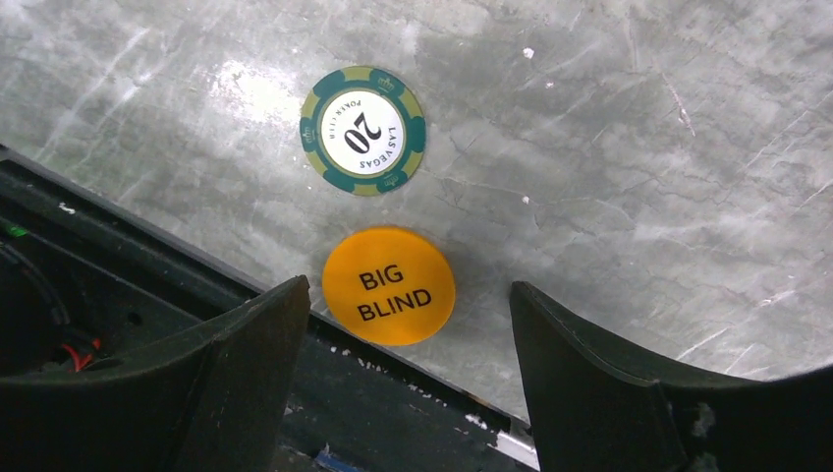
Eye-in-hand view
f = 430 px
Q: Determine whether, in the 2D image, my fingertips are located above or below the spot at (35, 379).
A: above
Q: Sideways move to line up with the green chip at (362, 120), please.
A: 0.5 inches to the left
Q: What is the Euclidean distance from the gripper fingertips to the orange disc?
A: approx. 0.3 inches
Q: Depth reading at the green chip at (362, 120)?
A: approx. 5.2 inches
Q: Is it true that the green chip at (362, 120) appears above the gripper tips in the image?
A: yes
